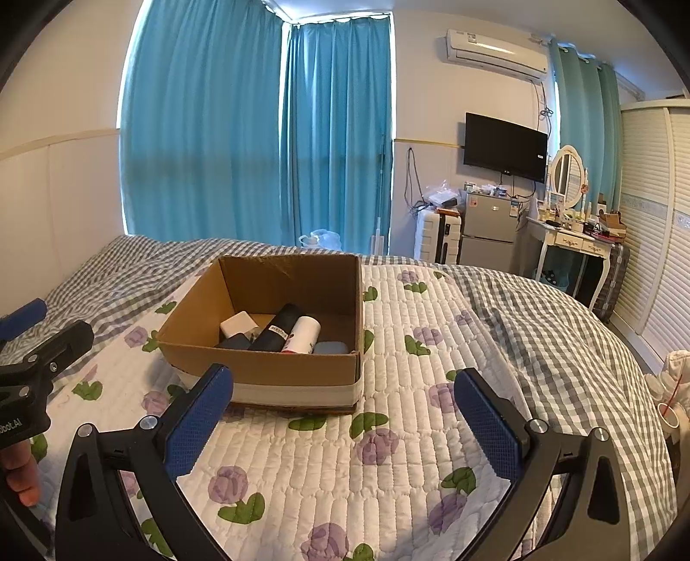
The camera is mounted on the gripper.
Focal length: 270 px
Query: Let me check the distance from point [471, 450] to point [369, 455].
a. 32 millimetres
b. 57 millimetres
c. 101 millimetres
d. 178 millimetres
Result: c
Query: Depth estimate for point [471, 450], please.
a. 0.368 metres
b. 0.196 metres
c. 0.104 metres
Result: b
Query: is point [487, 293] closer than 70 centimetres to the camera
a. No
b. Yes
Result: b
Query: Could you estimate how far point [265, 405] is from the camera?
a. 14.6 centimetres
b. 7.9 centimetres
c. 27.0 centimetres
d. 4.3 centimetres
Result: c
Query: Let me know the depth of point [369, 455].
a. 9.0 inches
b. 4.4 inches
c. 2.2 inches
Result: a
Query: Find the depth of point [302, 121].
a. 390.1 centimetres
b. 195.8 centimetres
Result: b
